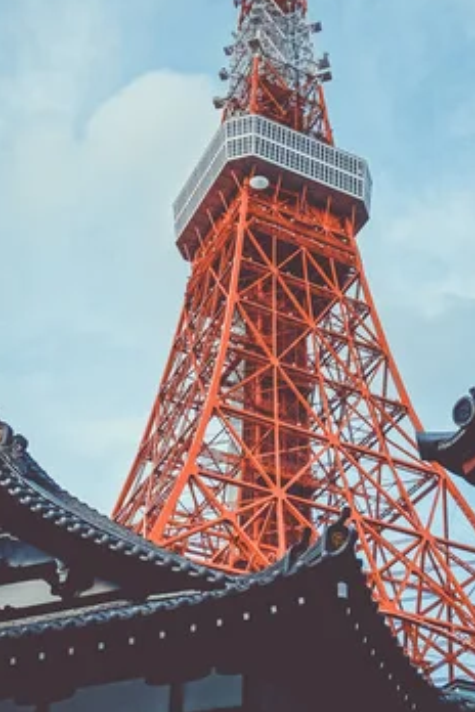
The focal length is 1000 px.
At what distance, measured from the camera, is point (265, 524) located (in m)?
20.9

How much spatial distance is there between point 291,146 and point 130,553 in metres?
22.3

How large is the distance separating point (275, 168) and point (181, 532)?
12.4 meters

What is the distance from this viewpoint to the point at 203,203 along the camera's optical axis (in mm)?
29249

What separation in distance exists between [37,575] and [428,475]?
16499 millimetres

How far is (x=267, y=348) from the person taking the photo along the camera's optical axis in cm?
2472

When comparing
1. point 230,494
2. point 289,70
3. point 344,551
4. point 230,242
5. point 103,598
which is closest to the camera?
point 344,551

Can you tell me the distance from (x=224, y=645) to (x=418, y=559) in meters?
15.0

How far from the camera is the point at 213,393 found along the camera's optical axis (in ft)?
74.2

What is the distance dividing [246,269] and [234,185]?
286cm

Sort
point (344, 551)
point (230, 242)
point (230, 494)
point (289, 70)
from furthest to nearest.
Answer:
point (289, 70), point (230, 242), point (230, 494), point (344, 551)

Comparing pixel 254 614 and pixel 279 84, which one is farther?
pixel 279 84

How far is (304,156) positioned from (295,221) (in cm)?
201

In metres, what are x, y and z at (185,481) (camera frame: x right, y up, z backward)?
(-1.04, -2.51, -20.53)

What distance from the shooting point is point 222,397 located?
23.6 metres

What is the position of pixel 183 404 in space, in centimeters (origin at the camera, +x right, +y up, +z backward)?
(-132, -116, -2485)

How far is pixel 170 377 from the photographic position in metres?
26.7

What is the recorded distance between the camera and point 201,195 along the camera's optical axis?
95.5 feet

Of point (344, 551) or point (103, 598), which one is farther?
point (103, 598)

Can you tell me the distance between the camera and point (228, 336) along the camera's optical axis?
23.9 m

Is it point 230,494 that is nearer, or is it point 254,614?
point 254,614

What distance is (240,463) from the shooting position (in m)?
23.2

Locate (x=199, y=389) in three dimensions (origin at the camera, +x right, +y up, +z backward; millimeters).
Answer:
(-930, -818, -25042)
